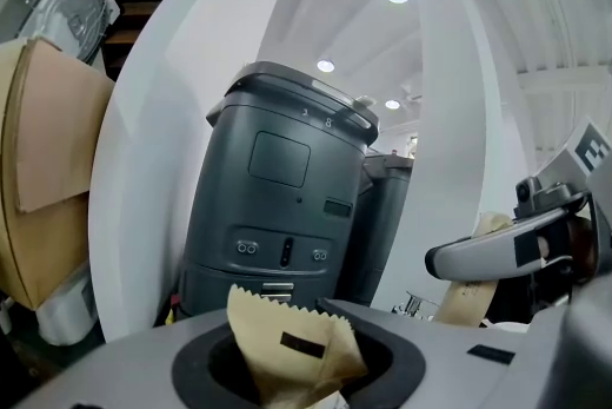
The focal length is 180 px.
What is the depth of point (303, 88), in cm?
40.2
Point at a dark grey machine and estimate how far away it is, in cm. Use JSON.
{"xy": [278, 204], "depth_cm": 47.5}
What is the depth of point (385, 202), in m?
0.81
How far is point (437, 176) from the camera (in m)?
0.44
